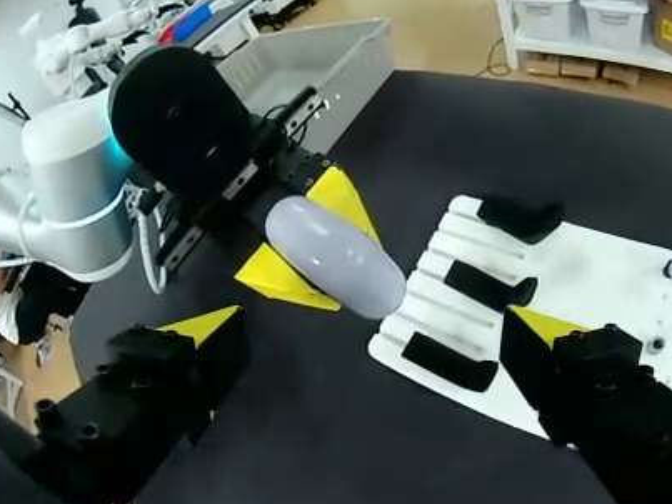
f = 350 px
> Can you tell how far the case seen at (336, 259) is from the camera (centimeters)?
10.9 centimeters from the camera.
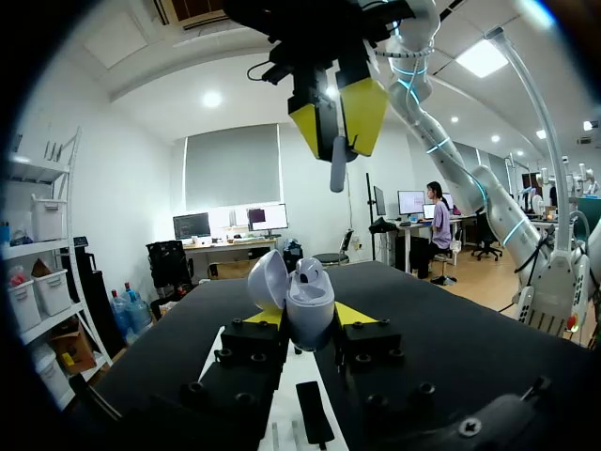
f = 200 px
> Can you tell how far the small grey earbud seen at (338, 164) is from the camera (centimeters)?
9.5 centimeters from the camera.
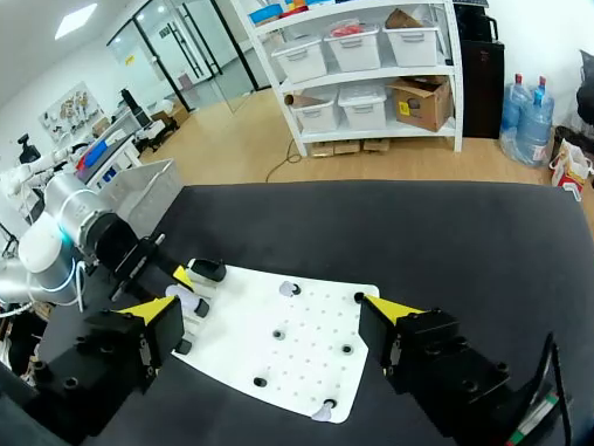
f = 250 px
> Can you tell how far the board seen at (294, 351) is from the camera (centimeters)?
24.7 centimeters from the camera.
